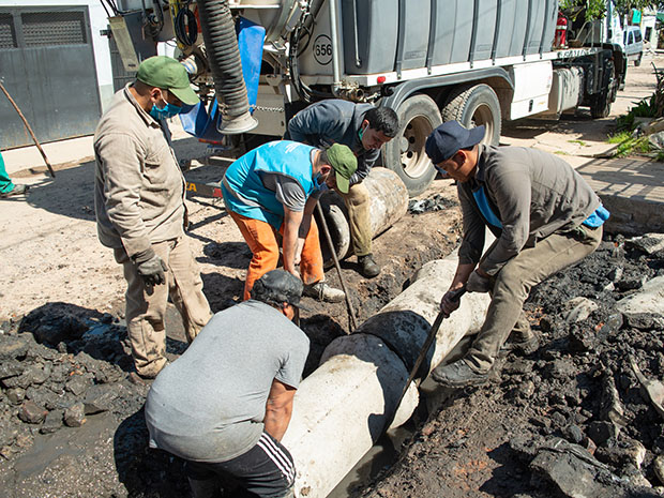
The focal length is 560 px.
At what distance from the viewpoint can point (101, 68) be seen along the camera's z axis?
12375 millimetres

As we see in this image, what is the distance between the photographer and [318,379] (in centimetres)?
356

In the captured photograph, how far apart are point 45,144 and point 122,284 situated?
7.95m

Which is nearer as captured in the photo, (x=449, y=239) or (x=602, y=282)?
(x=602, y=282)

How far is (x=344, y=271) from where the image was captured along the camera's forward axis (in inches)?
221

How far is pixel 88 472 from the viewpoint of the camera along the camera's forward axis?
126 inches

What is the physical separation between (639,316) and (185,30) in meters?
5.06

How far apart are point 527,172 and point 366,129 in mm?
1737

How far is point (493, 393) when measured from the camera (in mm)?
3775

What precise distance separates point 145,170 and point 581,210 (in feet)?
8.99

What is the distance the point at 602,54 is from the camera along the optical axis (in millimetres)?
12461

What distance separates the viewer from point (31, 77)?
11.3 meters

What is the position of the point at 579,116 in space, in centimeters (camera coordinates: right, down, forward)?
(620, -332, 1405)

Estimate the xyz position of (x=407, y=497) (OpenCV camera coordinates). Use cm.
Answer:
(40, 132, 299)

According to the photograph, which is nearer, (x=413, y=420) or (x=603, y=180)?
(x=413, y=420)

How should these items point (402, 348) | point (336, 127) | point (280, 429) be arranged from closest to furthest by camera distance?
point (280, 429) → point (402, 348) → point (336, 127)

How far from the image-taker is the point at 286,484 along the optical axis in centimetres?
279

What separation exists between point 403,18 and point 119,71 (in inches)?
339

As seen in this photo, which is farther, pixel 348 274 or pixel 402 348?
pixel 348 274

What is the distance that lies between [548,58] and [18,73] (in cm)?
999

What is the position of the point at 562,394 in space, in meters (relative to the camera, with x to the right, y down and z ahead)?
(1.44, 0.91, 3.51)

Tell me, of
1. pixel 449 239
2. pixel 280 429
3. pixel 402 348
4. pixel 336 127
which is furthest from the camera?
pixel 449 239

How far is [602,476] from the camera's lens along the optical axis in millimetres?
2680
